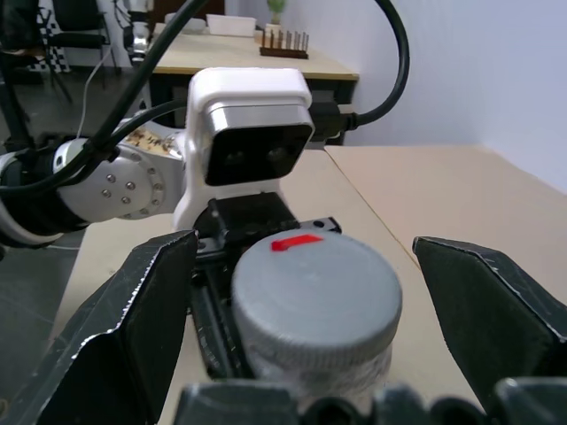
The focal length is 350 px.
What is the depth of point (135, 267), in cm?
7.1
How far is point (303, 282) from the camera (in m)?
0.099
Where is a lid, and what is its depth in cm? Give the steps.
Pixel: (315, 296)
Edge pixels: (233, 298), (400, 298)
Span in pixels = 400 - 233 = 167 px
Physical span: about 4.7 cm
Distance = focal length * physical span / span in pixels = 350 * 4.7 / 167 = 9.9 cm
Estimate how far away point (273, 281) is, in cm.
9.9
